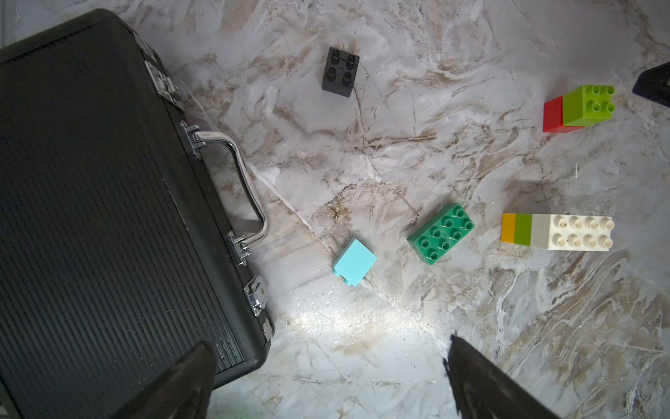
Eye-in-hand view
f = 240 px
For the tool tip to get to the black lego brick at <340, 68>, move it 1.0 centimeters right, 10.6 centimeters up and 21.4 centimeters forward.
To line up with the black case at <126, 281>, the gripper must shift left.
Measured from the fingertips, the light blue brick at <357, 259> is 15.9 centimeters away.
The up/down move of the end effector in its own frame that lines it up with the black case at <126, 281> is 4.0 centimeters down.
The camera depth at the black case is 18.9 centimeters.
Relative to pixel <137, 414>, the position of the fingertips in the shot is higher.
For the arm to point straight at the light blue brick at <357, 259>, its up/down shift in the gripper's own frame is 6.3 centimeters down.
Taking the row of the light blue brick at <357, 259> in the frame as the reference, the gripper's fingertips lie below it.
